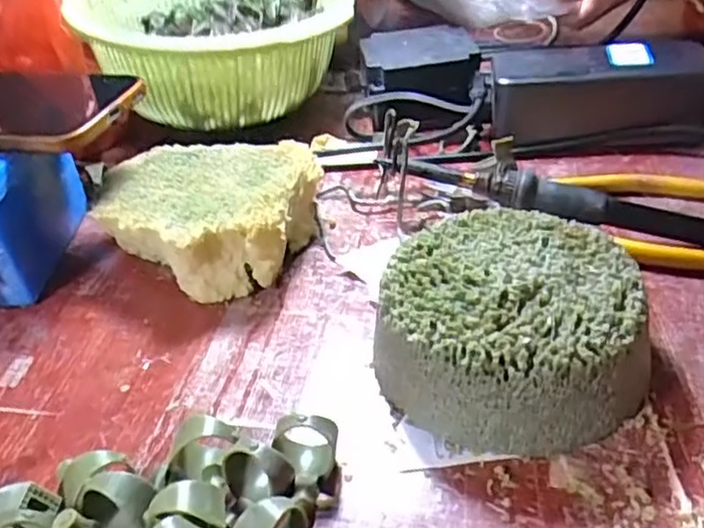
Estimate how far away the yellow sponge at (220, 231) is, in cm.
36.4
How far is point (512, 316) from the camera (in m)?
0.249
